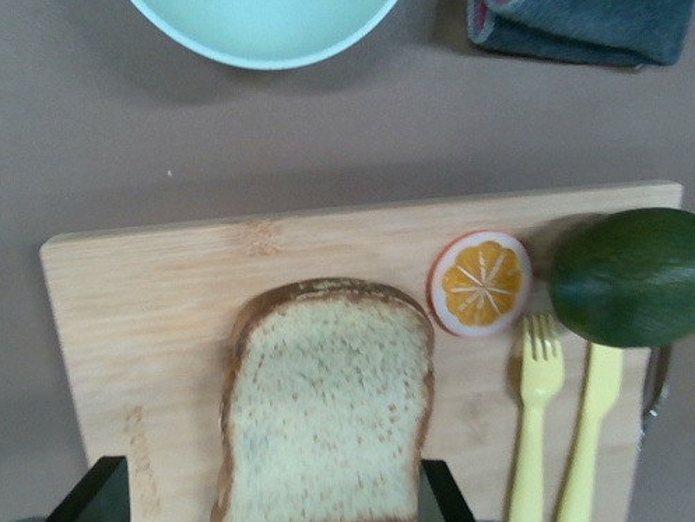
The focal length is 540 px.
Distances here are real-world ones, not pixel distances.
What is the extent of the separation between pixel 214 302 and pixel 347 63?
12.9 cm

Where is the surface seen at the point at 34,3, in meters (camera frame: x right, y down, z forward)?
(-0.130, -0.107, 0.218)

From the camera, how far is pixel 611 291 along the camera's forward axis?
0.826 ft

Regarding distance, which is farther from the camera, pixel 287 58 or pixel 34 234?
pixel 34 234

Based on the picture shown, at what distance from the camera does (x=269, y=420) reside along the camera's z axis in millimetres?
269

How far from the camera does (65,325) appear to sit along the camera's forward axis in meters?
0.241

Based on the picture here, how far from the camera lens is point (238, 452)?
0.882ft

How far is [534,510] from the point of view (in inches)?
13.42

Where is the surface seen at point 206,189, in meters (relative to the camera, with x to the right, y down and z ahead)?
(-0.067, -0.034, 0.255)

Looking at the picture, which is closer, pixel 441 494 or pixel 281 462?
pixel 441 494

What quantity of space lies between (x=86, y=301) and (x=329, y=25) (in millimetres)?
160

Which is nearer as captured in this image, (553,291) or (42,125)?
(42,125)

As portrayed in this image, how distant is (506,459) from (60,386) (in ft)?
0.844

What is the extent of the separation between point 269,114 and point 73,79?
86 millimetres

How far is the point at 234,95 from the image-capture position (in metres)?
0.247

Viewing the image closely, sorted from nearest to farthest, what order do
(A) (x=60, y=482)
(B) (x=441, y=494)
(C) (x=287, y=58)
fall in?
(B) (x=441, y=494)
(C) (x=287, y=58)
(A) (x=60, y=482)

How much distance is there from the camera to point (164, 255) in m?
0.244

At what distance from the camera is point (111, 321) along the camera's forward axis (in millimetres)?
246

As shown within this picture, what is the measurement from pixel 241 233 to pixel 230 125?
0.050 m

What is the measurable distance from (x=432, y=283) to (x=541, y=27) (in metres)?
0.126

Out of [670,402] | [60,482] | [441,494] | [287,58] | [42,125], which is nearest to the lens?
[441,494]

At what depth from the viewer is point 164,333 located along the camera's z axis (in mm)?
254

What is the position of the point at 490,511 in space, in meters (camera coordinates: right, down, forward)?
(0.089, 0.158, 0.339)
